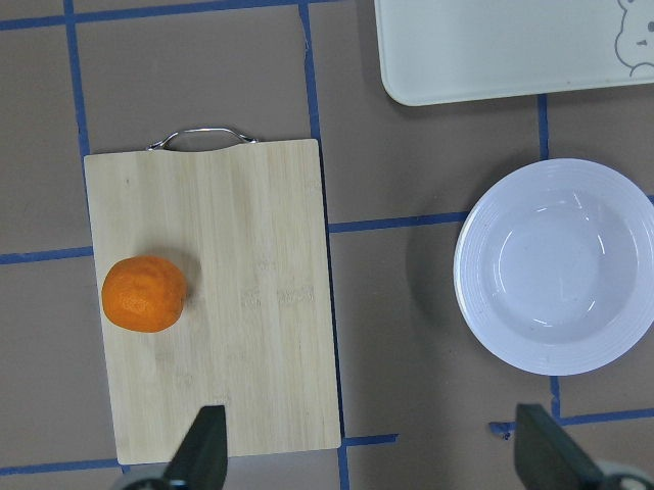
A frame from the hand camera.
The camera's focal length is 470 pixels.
Which way is the orange located at (144, 294) from the fingertips, left or right, and how far in inches? Leave out the unit. Count left as positive.
Answer:
7.2
How far forward of the tool tip is the orange located at (144, 294), along the tool axis in inches? Leave out the unit.
Answer:
10.5
